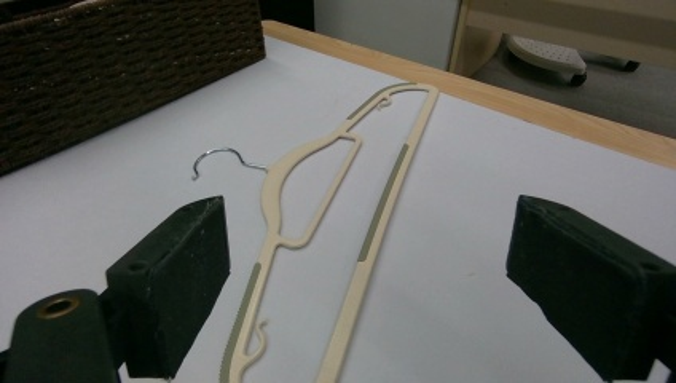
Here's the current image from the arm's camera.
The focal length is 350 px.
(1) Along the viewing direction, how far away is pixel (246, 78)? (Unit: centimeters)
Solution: Around 47.6 centimeters.
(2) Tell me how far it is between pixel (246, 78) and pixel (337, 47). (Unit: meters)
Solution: Around 0.184 meters.
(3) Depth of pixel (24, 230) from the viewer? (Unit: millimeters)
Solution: Around 295 millimeters.
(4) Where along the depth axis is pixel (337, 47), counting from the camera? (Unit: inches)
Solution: Around 22.8 inches.
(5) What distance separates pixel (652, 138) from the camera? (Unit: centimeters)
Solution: Around 38.2 centimeters.
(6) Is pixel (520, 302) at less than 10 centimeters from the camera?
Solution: No.
